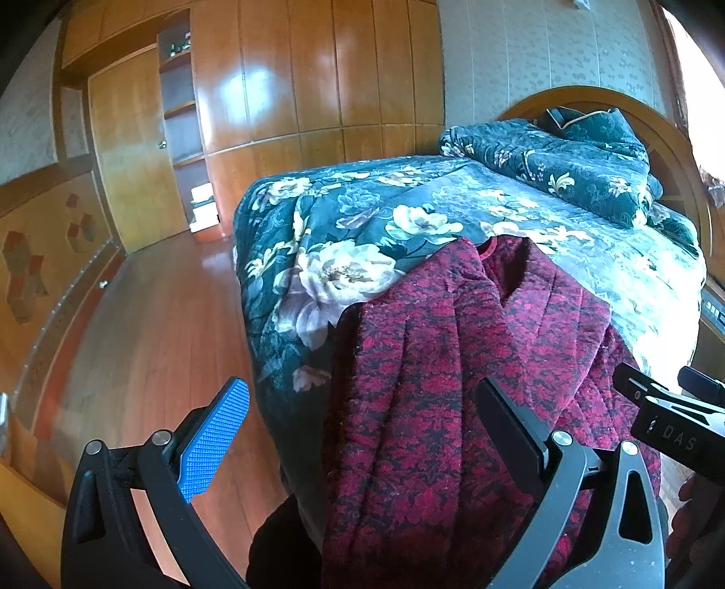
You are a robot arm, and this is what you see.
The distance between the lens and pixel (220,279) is 155.3 cm.
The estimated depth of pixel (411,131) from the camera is 217.1 cm.
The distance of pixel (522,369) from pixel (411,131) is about 257.2 cm.
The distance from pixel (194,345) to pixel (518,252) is 129.1 cm.
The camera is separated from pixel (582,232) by 57.1 cm.
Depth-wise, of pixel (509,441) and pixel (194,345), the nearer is pixel (509,441).
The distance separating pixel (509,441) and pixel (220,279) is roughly 174.7 cm.
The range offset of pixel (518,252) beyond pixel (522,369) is 22.1 cm.
